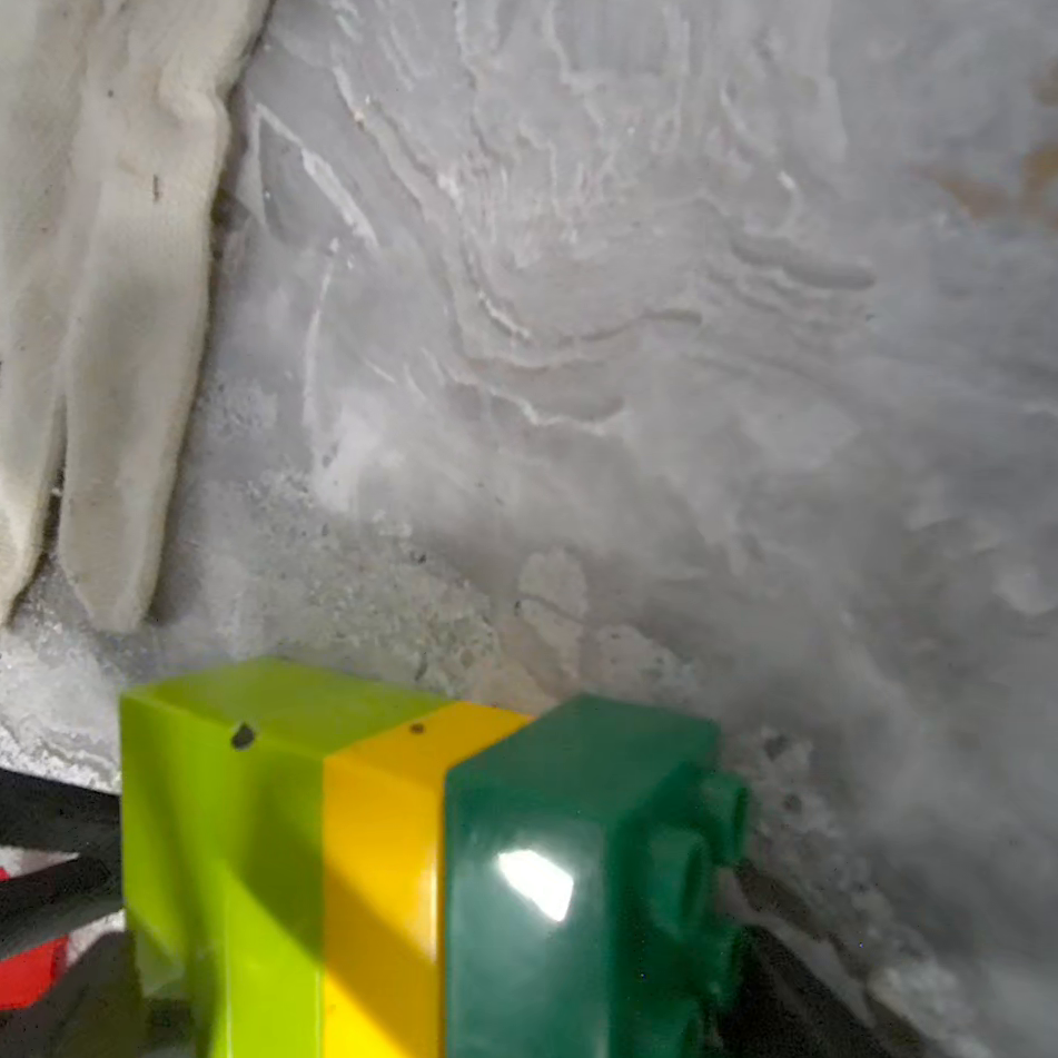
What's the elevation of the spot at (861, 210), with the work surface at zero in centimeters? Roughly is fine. 0 centimeters
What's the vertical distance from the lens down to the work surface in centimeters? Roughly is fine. 9 centimeters
